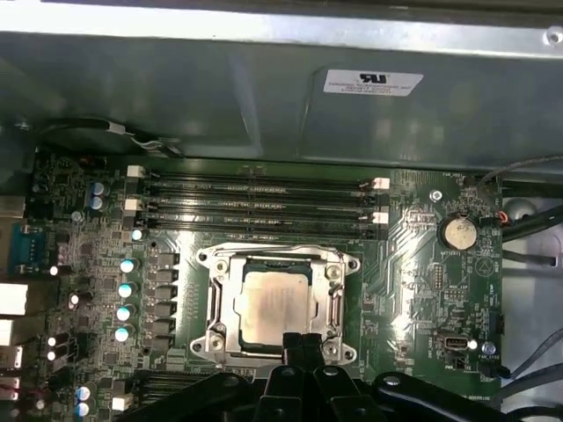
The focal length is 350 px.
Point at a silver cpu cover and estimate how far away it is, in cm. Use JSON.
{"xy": [270, 290], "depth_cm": 21.0}
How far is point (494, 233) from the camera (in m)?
0.223
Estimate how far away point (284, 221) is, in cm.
22.0
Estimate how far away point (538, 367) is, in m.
0.228
